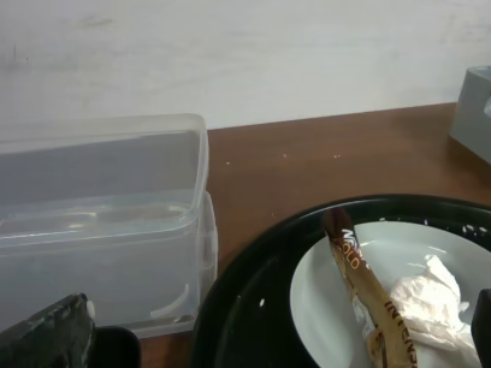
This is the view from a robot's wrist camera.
Input: How far is the plate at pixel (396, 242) from where the fingertips are? Use cm. Just the number.
Output: 29.6
